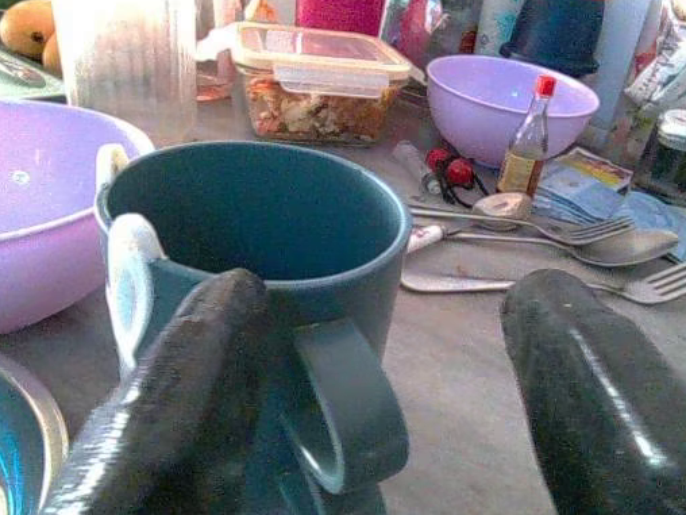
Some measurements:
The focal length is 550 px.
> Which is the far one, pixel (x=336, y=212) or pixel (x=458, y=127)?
Pixel (x=458, y=127).
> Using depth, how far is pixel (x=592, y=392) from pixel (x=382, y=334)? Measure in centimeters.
8.3 centimetres.
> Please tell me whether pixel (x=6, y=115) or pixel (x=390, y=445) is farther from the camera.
Pixel (x=6, y=115).
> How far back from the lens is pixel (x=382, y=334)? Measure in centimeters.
14.4 centimetres.
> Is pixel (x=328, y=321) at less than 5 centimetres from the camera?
Nope.
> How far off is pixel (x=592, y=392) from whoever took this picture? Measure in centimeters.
6.3 centimetres.
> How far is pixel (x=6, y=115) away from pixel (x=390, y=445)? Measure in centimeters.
24.5 centimetres.
